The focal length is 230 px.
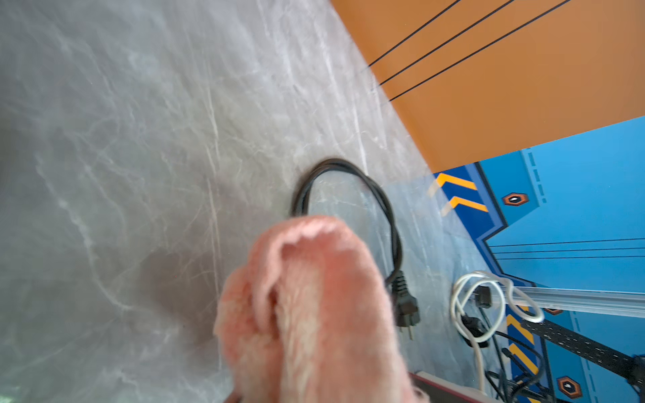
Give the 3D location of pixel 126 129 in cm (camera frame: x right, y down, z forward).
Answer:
(-11.5, -3.9, 13.7)

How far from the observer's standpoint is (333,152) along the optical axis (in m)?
0.27

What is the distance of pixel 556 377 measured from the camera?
620 mm

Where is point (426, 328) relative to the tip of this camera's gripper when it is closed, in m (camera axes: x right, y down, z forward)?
(0.168, 0.135, 0.246)

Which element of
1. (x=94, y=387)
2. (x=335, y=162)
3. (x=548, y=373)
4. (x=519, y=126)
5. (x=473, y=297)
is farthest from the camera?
(x=548, y=373)

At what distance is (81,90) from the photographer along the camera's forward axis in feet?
0.41

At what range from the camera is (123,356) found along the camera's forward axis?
11.8 centimetres

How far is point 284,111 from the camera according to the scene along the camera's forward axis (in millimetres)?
228

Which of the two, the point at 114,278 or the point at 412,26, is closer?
the point at 114,278

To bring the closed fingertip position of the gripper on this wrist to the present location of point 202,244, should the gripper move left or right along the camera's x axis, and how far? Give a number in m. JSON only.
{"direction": "left", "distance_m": 0.077}

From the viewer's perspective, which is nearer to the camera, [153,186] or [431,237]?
[153,186]

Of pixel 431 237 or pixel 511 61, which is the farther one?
pixel 431 237

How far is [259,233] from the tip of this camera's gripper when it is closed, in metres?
0.10

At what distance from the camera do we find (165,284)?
13.6 cm

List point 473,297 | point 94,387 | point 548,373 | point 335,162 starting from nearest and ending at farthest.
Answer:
point 94,387, point 335,162, point 473,297, point 548,373

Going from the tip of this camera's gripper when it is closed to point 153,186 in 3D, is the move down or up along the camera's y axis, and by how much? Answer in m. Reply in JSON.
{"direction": "up", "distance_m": 0.057}

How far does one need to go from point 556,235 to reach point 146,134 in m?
0.81

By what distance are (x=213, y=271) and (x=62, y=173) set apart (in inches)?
3.66

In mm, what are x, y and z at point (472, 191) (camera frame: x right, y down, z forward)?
(372, -14, 532)

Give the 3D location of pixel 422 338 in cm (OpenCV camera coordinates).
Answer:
(3.7, 4.5, 7.7)

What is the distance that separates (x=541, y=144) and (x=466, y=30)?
245 mm

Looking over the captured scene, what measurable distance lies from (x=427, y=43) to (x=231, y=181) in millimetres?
360

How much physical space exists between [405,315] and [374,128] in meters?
0.25

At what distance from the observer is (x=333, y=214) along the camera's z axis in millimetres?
249

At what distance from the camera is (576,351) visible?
46.1cm

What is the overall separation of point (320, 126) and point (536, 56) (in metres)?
0.32

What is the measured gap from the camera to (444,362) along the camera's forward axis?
2.61 inches
